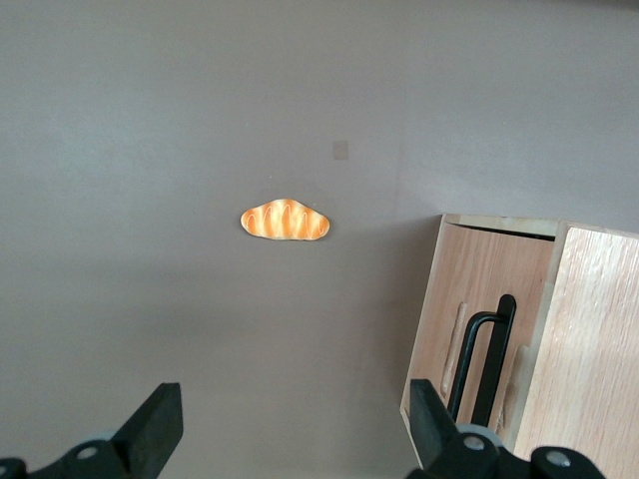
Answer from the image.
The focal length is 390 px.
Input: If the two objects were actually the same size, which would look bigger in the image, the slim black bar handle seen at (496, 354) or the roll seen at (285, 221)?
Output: the slim black bar handle
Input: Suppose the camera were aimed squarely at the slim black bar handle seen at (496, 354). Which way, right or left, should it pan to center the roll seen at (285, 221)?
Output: left
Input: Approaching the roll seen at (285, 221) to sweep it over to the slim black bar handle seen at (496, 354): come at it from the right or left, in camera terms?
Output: left
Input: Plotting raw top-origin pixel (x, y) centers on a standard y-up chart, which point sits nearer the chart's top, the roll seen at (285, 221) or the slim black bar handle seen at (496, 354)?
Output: the slim black bar handle
